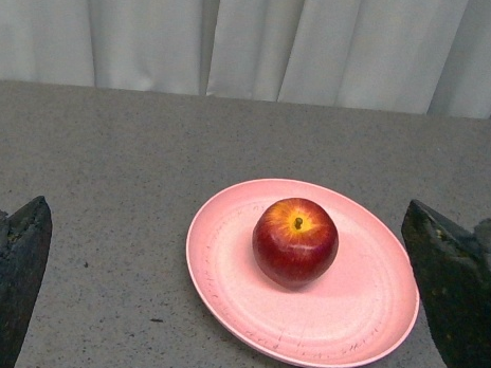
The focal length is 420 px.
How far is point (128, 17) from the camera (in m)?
0.688
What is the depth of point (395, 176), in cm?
58.6
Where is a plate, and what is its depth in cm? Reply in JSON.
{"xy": [350, 316], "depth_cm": 38.8}
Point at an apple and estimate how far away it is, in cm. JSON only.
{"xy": [294, 232], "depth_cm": 38.5}
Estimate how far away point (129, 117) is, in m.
0.676
